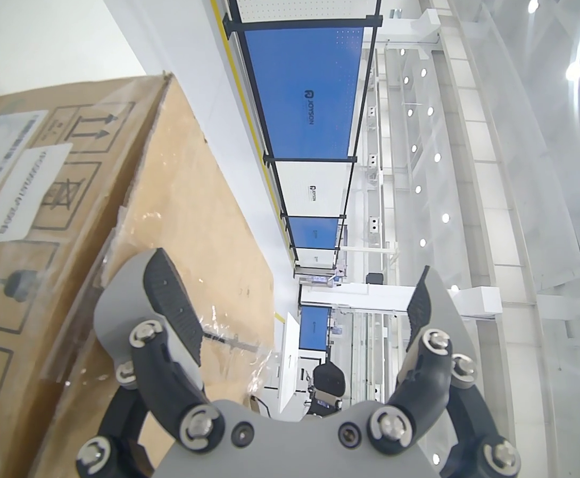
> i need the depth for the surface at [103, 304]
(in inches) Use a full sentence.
From the viewpoint of this photo, the surface at [103, 304] is 3.2 inches away.
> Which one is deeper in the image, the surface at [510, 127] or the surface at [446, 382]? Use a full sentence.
Between the surface at [510, 127] and the surface at [446, 382], the one that lies farther from the camera is the surface at [510, 127].
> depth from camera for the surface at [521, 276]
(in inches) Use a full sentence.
Measured from the camera, the surface at [521, 276] is 166.3 inches away.
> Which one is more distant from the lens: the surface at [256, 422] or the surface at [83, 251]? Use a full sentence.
Out of the surface at [256, 422] and the surface at [83, 251], the one further from the camera is the surface at [83, 251].
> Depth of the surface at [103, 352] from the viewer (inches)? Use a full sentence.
The camera is separated from the surface at [103, 352] by 3.5 inches.
